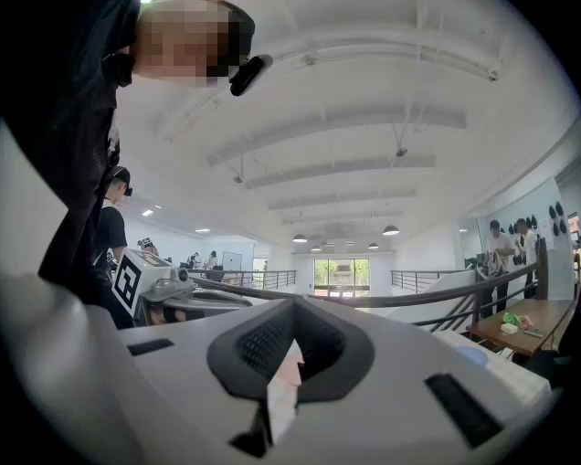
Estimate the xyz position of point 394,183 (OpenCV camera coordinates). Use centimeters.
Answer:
(322.7, -154.2, 357.2)

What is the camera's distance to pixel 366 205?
4.85 metres

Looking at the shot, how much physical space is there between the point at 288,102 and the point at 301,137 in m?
0.69

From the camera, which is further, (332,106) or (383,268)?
(383,268)

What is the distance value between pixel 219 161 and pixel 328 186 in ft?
10.58

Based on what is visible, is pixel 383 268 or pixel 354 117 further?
pixel 383 268

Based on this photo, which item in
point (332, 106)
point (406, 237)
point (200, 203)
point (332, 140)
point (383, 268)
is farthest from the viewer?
point (383, 268)

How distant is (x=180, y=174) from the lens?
2498 millimetres

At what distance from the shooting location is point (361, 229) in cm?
650.1

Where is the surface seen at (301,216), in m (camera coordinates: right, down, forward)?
(0.512, -0.739, 6.156)

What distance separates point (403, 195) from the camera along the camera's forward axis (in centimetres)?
385.4

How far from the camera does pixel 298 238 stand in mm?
4784

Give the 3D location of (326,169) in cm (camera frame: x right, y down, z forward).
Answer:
(95.3, -167.5, 341.8)

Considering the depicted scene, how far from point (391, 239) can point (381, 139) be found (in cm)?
565.9

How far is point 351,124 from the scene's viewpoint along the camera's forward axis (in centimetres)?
192.2

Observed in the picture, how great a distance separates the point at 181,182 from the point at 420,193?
22.142 feet

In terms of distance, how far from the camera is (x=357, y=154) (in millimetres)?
2862

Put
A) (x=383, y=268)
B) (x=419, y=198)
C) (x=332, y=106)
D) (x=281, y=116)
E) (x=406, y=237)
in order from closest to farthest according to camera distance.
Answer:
(x=332, y=106), (x=281, y=116), (x=419, y=198), (x=406, y=237), (x=383, y=268)

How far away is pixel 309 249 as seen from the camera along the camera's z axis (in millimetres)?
7202

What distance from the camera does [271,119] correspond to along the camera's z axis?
6.876 feet

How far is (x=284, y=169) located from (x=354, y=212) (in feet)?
11.84

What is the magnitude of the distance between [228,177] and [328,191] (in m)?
3.18

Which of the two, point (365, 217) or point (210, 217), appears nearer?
point (210, 217)
